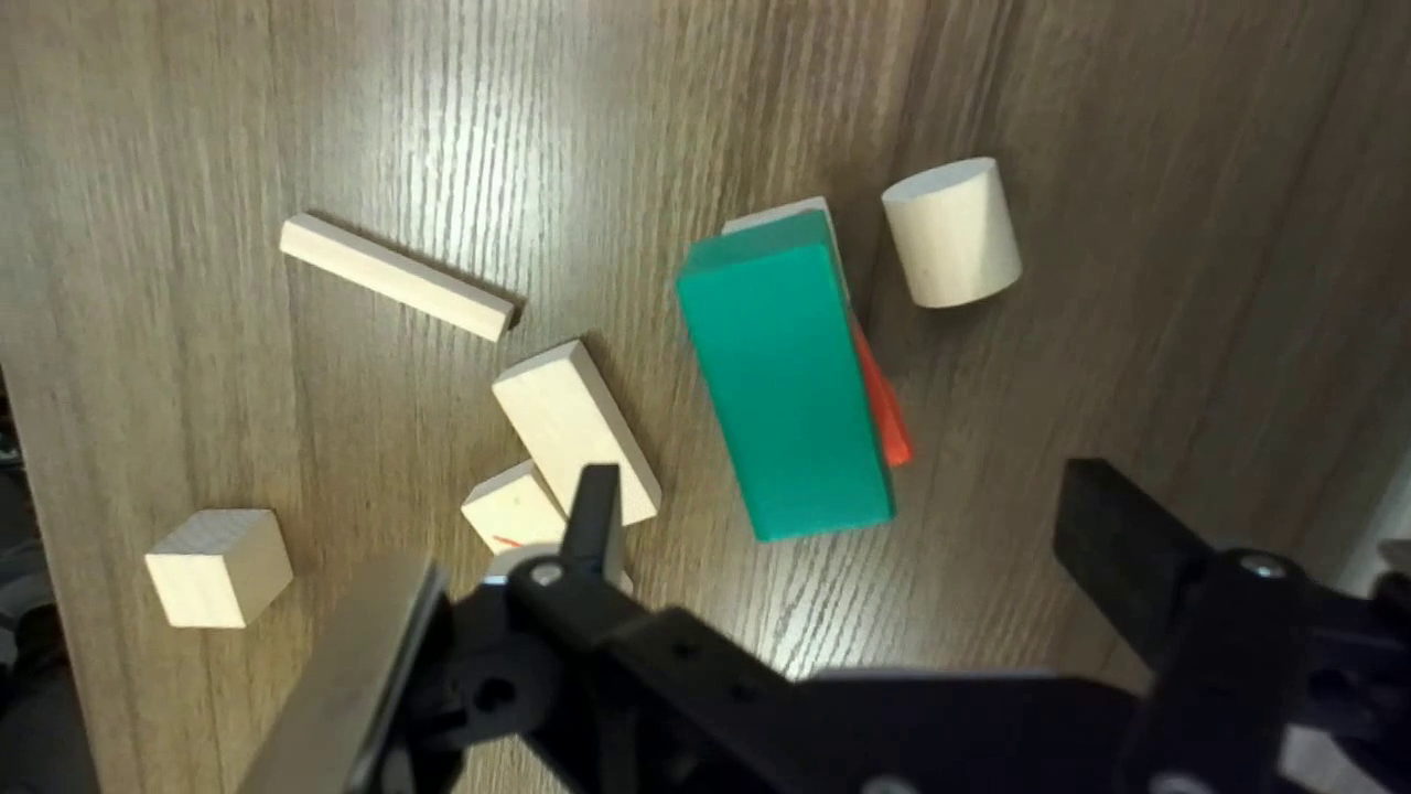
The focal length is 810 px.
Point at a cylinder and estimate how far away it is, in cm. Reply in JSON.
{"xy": [954, 242], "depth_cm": 20.4}
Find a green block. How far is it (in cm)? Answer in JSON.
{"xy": [786, 385], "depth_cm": 15.8}
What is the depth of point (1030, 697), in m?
0.092
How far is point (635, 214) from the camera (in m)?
0.239
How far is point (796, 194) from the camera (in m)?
0.232
